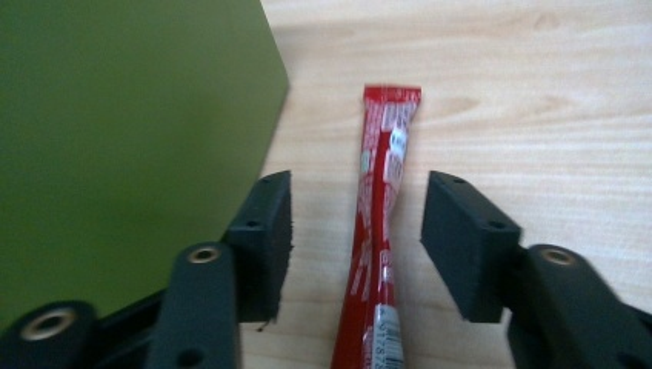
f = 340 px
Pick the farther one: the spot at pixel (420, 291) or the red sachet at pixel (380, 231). spot at pixel (420, 291)
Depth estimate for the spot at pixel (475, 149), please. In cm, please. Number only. 14.2
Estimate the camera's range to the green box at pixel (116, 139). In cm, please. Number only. 8.2
